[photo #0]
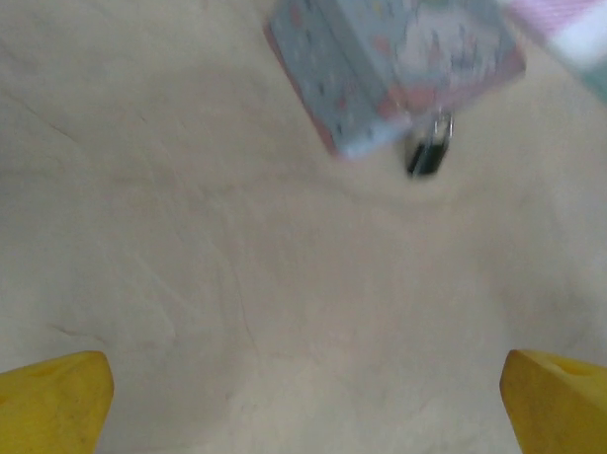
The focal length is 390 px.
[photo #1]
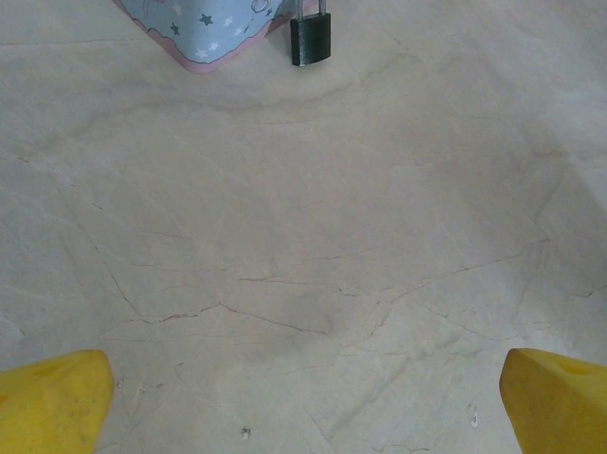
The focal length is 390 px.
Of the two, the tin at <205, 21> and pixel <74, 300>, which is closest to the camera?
pixel <74, 300>
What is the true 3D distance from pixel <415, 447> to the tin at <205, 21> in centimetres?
about 25.1 centimeters
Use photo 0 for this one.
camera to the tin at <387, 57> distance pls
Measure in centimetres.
about 23.3 centimeters
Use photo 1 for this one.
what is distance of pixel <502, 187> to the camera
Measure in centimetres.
about 30.7 centimeters
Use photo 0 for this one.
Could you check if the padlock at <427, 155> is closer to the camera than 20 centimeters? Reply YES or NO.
NO
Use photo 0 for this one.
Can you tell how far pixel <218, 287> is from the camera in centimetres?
about 22.3 centimeters
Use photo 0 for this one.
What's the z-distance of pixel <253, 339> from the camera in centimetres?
about 22.5 centimeters
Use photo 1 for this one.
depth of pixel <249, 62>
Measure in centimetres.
about 25.2 centimeters
